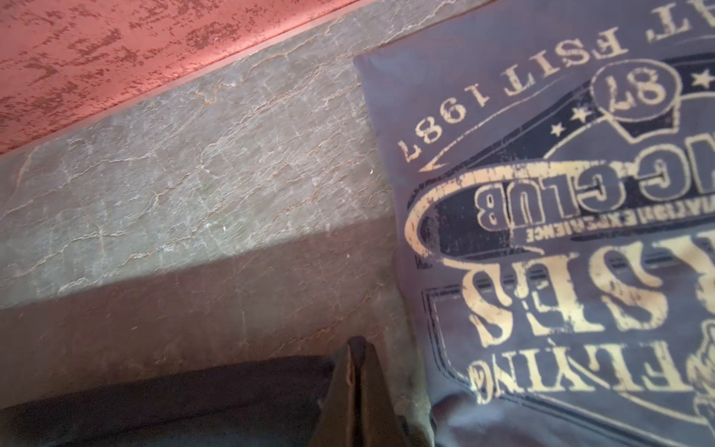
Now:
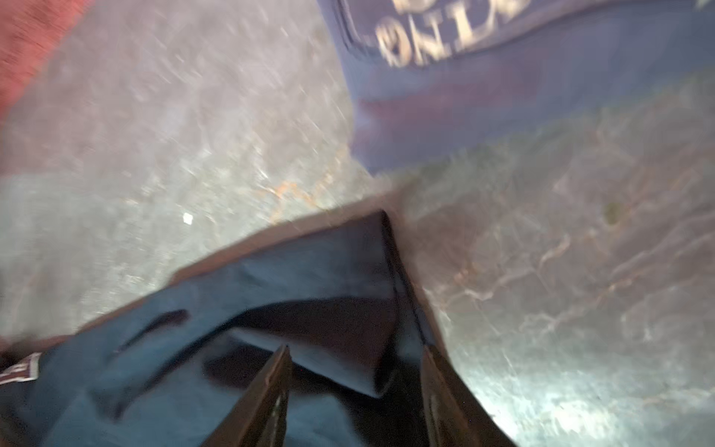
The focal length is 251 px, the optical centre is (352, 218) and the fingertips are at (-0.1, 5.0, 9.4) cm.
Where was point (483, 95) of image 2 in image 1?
out of view
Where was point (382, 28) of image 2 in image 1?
[473, 369]
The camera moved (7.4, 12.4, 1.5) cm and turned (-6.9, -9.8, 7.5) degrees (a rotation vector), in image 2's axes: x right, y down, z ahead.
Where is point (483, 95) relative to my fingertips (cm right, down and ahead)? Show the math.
Match in image 1: out of view, so can't triangulate
Depth by eye ≈ 9.2 cm
Right of the camera ≈ 4.8 cm
Down from the camera ≈ -4.2 cm
Offset = (right, down, depth) − fingertips = (4.8, -4.2, 9.2) − (-0.1, 5.0, 9.4) = (4.9, -9.2, -0.2) cm
Would closing now pinch that exact spot? no
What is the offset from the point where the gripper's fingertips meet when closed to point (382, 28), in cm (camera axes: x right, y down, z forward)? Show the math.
Match in image 1: (473, 369)
Lens distortion: small
Corrected for the turn = (473, 369) rotated by (6.9, 9.8, -7.5) degrees = (540, 324)
Shift in y = 324 − 28 = 296 px
Pixels from centre = 324 − 218 = 106 px
Depth = (focal length × move down − pixels from centre × move ahead) / shift = (251 × 12.4 − 106 × 1.5) / 296 = (3112.4 − 159) / 296 = 2953.4 / 296 = 10.0 cm
Right of the camera ≈ 1.2 cm
Down from the camera ≈ -7.1 cm
Offset = (right, down, depth) − fingertips = (1.2, -7.1, 10.0) − (-0.1, 5.0, 9.4) = (1.3, -12.1, 0.6) cm
Would closing now pinch that exact spot? no
